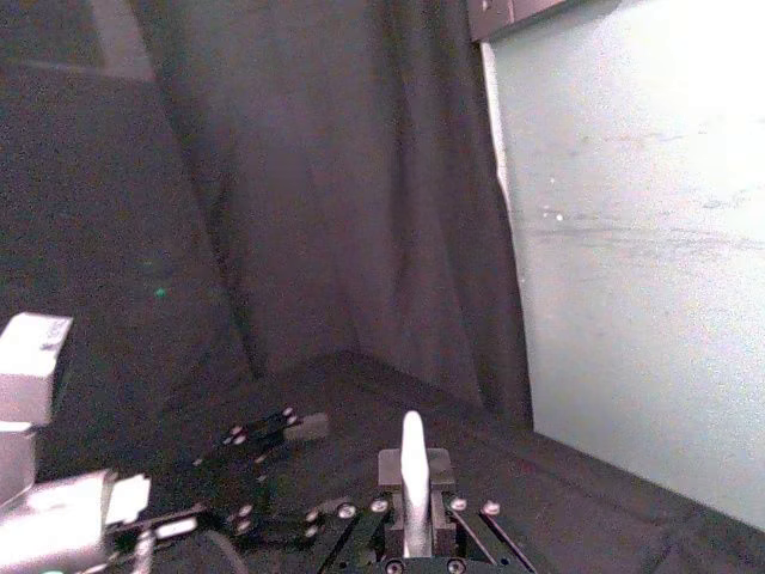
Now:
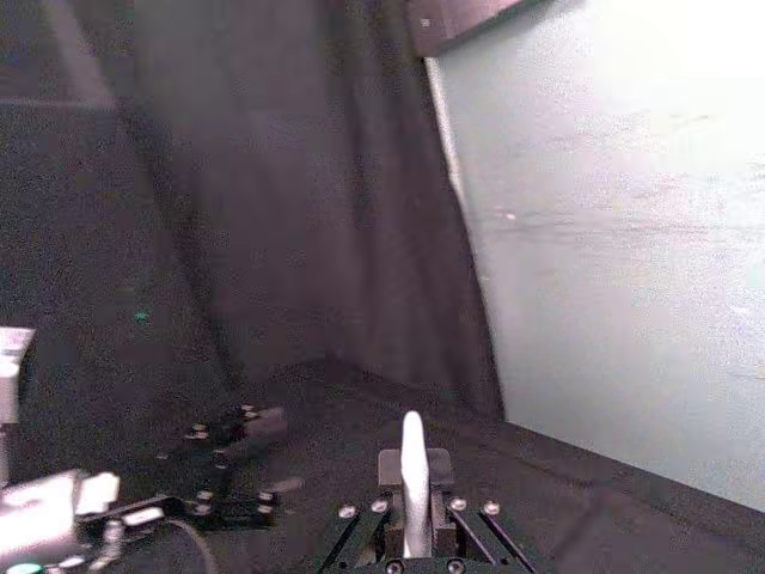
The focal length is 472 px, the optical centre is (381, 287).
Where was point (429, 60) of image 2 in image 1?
[484, 46]
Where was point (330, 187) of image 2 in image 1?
[370, 173]
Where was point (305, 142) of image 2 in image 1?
[347, 124]
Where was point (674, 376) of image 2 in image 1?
[727, 401]
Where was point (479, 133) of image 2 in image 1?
[533, 126]
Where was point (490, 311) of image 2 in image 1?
[525, 315]
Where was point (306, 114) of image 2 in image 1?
[351, 94]
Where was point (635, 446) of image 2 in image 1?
[672, 470]
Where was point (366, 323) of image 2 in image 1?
[395, 318]
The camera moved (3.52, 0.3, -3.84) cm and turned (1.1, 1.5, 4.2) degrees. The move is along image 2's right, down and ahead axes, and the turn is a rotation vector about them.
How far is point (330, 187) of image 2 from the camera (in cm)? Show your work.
In image 1: (370, 173)
Lens distortion: small
Corrected for the turn = (370, 173) rotated by (-1.1, -1.5, -4.2) degrees = (350, 184)
Parallax in x = 350 - 330 = 20 px
Pixels from centre = 350 - 381 = -31 px
Depth = (focal length * move right - pixels from centre * move ahead) / parallax = (472 * 3.52 - (-31) * (-3.84)) / 20 = (1661.44 - 119.04) / 20 = 1542.4 / 20 = 77.1 cm
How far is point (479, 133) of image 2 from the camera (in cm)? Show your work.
In image 1: (533, 126)
Lens distortion: small
Corrected for the turn = (533, 126) rotated by (-1.1, -1.5, -4.2) degrees = (507, 127)
Parallax in x = 507 - 479 = 28 px
Pixels from centre = 507 - 381 = 126 px
Depth = (focal length * move right - pixels from centre * move ahead) / parallax = (472 * 3.52 - 126 * (-3.84)) / 28 = (1661.44 - (-483.84)) / 28 = 2145.28 / 28 = 76.6 cm
